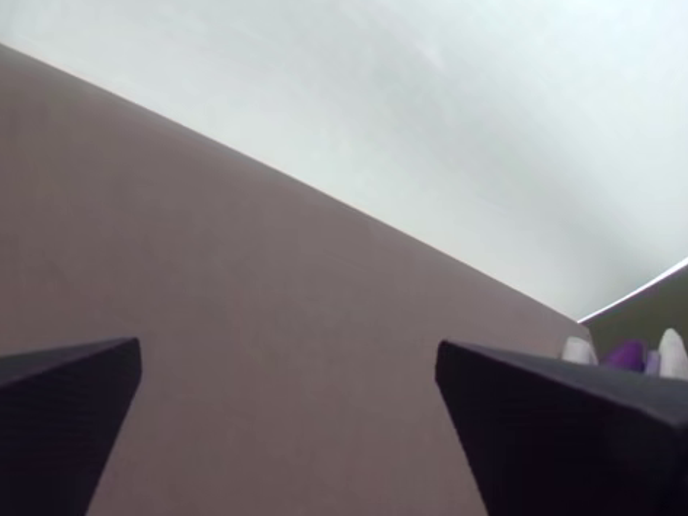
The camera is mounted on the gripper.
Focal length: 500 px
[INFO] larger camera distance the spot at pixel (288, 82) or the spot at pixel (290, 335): The spot at pixel (288, 82)
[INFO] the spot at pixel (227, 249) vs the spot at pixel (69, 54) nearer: The spot at pixel (227, 249)
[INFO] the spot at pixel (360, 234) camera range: 0.46 metres
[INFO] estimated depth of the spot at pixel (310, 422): 0.32 metres
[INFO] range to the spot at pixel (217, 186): 0.36 metres
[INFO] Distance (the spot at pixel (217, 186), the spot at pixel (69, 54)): 0.23 metres
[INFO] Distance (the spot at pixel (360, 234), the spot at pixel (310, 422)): 0.19 metres
